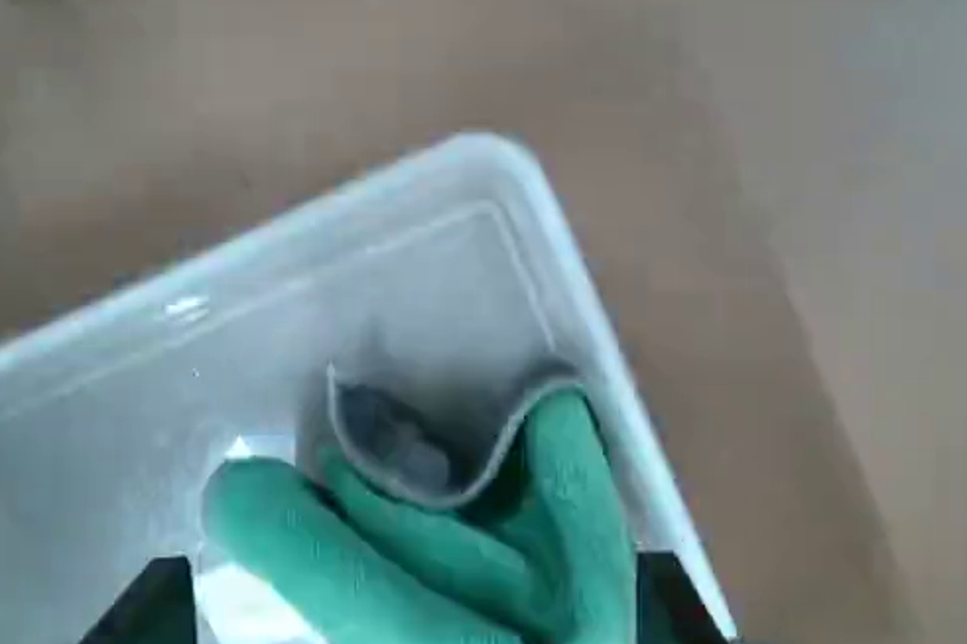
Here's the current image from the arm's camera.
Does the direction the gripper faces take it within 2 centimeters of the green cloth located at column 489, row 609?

No.

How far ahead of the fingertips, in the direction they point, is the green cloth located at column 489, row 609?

0.045 meters.

